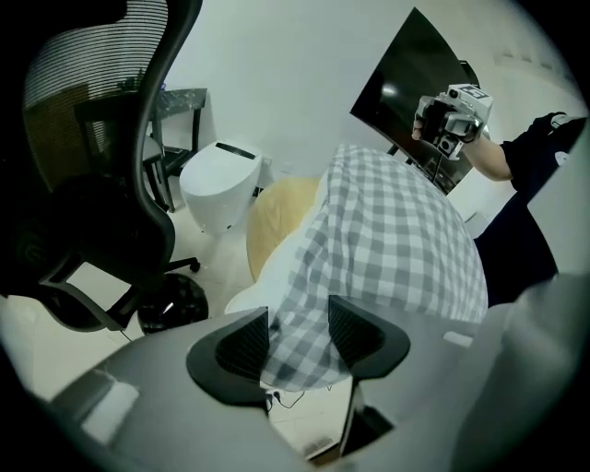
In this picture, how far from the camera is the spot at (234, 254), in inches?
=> That's 36.0 inches.
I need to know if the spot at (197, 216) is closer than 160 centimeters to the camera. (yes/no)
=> yes
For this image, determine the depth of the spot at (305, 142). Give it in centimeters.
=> Maybe 99.6 centimeters.
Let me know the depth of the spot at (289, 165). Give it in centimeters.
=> It's 114.5 centimeters away.
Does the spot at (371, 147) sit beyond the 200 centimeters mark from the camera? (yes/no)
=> no
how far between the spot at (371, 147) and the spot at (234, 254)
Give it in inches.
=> Roughly 54.5 inches.
